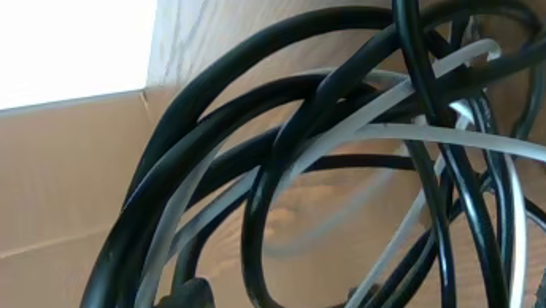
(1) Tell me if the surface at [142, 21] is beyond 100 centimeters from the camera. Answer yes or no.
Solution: No.
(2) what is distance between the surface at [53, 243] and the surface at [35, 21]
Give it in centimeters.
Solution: 31.8 centimeters.
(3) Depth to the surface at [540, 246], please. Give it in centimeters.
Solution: 17.0 centimeters.
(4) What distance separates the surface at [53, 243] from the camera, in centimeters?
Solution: 80.3 centimeters.
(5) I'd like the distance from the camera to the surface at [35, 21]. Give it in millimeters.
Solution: 670 millimeters.
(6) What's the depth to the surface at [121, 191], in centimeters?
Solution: 84.8 centimeters.
